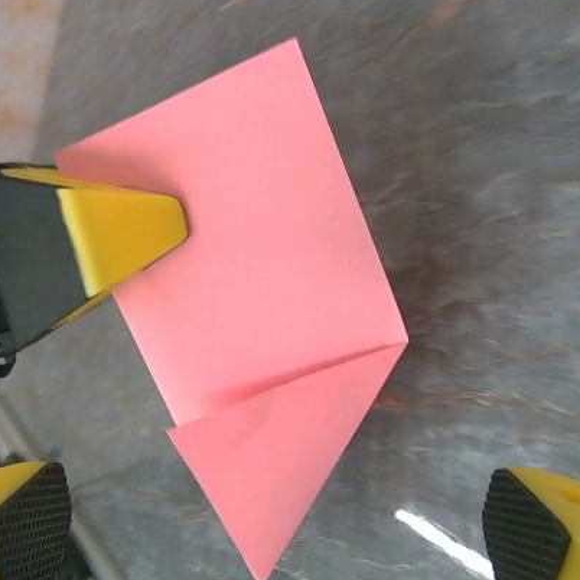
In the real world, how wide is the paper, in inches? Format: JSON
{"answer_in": 3.5}
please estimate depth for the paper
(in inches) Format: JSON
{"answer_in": 7.6}
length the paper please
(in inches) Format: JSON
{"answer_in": 5.4}
